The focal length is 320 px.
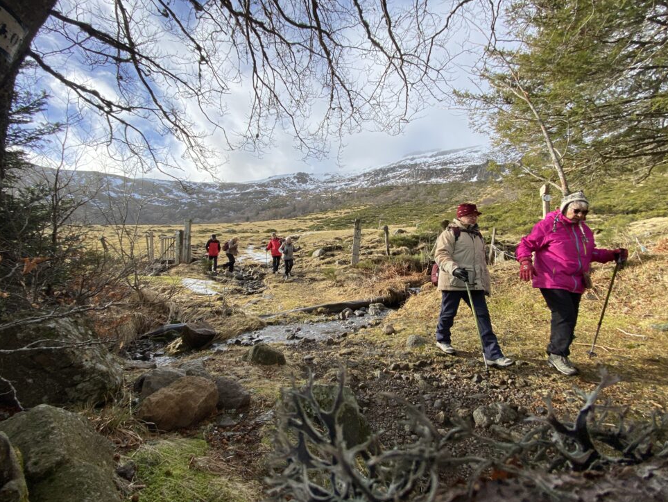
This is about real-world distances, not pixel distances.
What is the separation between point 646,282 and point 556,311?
3.80 metres

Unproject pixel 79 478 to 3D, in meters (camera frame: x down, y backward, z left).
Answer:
(0.98, -1.37, 1.10)

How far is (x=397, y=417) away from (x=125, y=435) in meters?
2.06

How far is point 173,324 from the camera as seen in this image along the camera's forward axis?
658cm

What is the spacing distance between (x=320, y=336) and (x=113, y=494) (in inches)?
180

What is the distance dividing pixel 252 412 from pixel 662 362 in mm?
4411

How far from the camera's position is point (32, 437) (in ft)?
4.77

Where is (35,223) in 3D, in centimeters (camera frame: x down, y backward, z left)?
(-40, -467, 435)

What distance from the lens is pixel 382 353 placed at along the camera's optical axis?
436 cm

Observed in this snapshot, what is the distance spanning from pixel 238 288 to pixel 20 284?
8258mm

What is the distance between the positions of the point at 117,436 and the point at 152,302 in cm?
609

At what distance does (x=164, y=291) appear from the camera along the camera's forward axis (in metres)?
8.60

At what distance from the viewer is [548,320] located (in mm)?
5268

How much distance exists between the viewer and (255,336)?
6400 mm

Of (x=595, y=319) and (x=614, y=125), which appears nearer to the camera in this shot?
(x=595, y=319)

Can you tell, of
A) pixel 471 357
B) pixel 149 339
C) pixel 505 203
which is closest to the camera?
pixel 471 357

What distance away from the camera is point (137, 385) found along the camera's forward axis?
2.92 metres

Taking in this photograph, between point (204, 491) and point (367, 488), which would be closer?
point (367, 488)

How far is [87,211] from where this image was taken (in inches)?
196

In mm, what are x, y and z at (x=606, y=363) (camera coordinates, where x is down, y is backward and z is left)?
(1273, -3680, -3077)

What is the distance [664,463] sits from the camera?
2.11ft

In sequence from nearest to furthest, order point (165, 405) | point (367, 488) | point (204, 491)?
point (367, 488)
point (204, 491)
point (165, 405)

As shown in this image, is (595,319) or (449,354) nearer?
(449,354)
